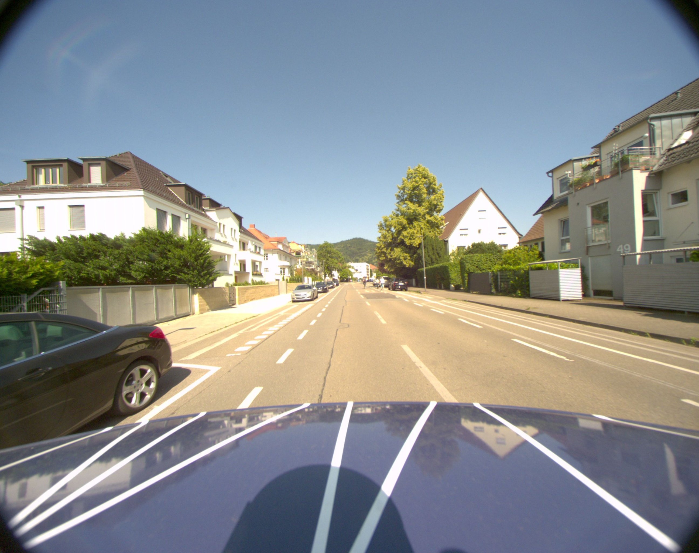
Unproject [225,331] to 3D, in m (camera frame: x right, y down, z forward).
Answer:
(-4.71, 1.97, 9.23)

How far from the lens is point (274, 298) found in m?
23.6

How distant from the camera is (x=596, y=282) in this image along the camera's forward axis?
13621 millimetres

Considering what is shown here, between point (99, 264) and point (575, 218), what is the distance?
25.4 meters

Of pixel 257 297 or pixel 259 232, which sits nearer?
pixel 257 297

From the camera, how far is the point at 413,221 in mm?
38052

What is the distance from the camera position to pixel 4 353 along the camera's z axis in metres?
2.72

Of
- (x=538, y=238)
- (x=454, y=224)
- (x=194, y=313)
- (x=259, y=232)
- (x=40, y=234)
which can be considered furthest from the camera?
(x=259, y=232)

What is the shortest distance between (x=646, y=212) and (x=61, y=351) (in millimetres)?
21482

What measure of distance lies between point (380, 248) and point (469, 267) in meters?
19.6

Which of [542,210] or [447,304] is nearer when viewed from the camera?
[447,304]

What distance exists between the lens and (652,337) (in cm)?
636

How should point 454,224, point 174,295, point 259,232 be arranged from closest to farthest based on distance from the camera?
point 174,295 → point 454,224 → point 259,232

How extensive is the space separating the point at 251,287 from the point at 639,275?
21.1 m

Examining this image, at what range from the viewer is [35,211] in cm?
1654

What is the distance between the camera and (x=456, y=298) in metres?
19.1

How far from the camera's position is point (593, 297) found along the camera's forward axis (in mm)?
13887

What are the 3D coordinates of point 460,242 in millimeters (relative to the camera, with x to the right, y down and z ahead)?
(17526, -5909, 39367)

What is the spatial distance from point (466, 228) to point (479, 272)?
21.3 m

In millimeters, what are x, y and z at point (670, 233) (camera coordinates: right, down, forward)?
(14989, -2143, 11532)

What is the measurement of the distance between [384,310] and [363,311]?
1.21 m

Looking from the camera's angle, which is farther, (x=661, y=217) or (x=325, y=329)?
(x=661, y=217)

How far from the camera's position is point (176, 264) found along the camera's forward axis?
458 inches
